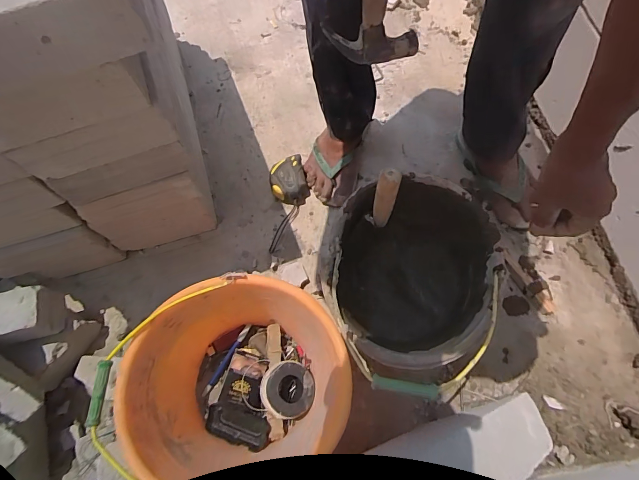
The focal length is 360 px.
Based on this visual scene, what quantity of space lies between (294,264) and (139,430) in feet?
1.256

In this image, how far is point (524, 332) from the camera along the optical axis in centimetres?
70.0

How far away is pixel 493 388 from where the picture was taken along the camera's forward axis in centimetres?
65.1

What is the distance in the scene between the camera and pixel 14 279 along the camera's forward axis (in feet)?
2.250

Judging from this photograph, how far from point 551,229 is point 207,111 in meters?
0.757

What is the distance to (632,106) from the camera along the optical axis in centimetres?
32.6

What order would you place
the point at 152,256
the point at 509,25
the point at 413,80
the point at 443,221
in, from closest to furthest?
the point at 509,25 → the point at 443,221 → the point at 152,256 → the point at 413,80

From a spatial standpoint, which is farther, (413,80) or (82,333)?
(413,80)

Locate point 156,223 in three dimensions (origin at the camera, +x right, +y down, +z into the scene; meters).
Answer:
(-0.315, -0.032, 0.705)

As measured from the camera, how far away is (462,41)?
37.32 inches

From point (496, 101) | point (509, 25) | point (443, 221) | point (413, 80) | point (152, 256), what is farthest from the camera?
point (413, 80)

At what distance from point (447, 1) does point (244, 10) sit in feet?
1.846

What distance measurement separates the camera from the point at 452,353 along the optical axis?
0.498 metres

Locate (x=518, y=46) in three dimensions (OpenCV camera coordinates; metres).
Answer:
(0.278, -0.271, 0.509)

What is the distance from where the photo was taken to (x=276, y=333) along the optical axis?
2.165ft

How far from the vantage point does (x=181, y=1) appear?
105.2cm

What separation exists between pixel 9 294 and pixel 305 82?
763 millimetres

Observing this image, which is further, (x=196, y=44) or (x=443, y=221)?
(x=196, y=44)

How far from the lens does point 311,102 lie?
0.894 meters

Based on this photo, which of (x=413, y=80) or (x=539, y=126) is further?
(x=413, y=80)

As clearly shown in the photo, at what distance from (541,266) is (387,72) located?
57.2 cm

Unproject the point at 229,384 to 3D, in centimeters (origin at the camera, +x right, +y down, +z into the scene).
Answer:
(-15.3, 24.4, 61.7)

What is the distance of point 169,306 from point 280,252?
297 mm
